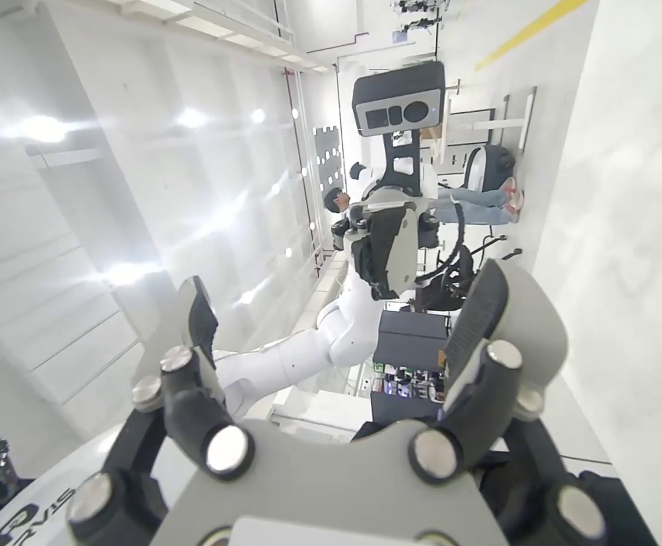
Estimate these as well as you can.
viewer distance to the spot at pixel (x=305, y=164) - 715.6 cm
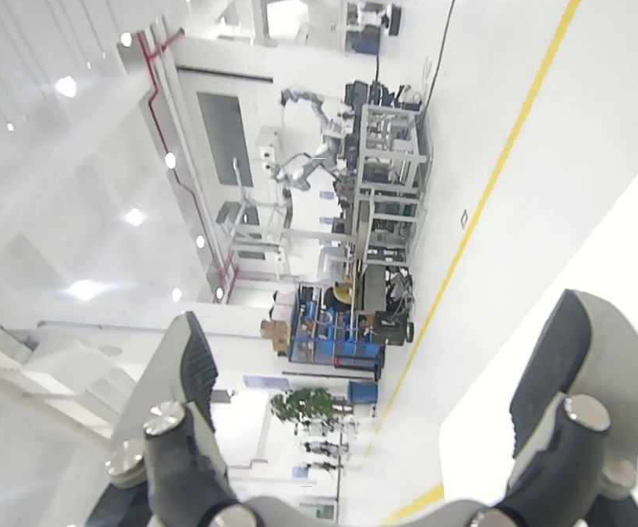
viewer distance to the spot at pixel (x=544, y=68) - 174.5 cm
